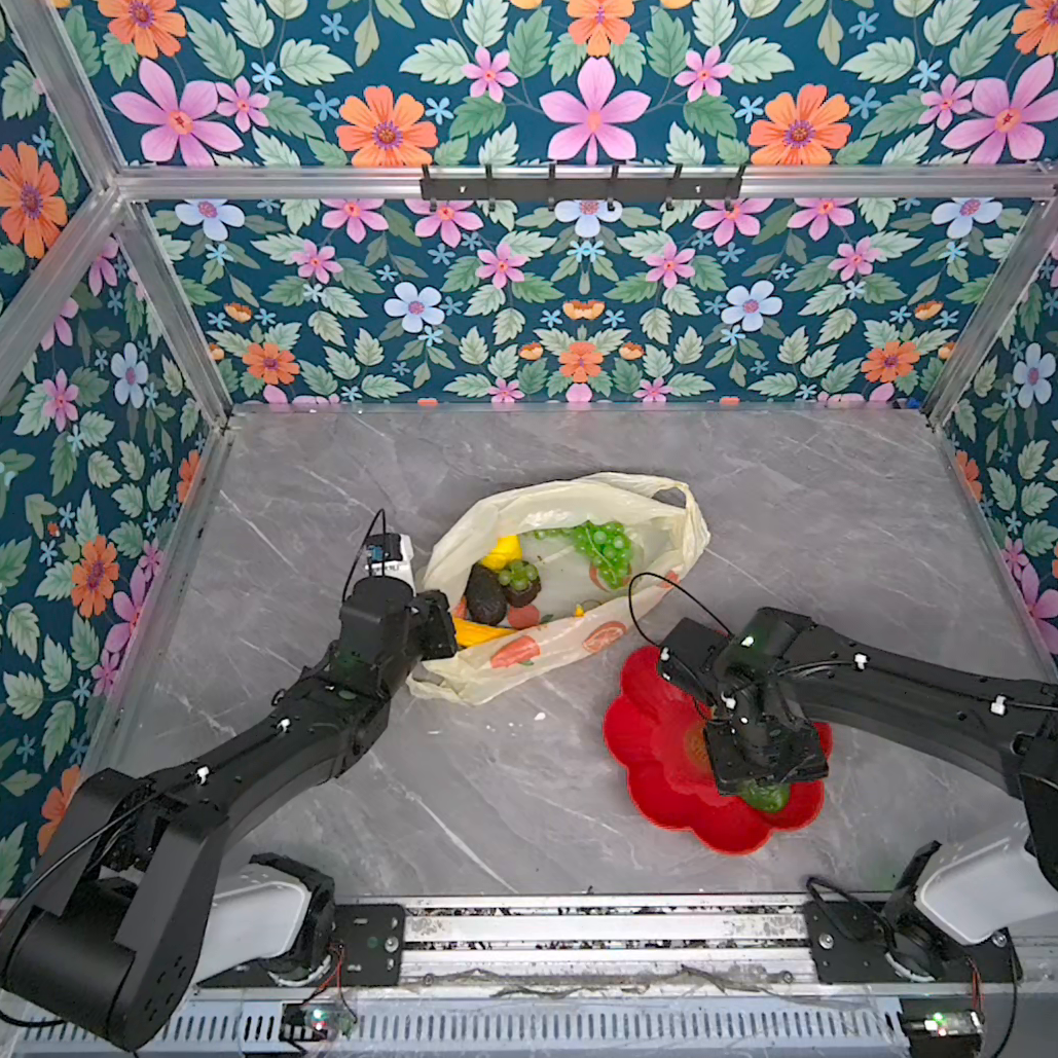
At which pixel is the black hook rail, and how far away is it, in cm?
(553, 188), 93.9 cm
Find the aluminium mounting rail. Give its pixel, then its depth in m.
(459, 980), 0.737 m
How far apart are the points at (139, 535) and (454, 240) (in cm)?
60.6
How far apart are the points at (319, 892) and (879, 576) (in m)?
0.794
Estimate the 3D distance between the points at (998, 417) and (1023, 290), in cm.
18.5
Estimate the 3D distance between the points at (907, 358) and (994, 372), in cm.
12.3
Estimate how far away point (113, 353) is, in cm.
99.4
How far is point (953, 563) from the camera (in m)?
1.050
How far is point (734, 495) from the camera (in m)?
1.135
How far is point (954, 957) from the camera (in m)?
0.650
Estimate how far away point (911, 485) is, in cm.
113.9
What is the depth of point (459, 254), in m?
1.052
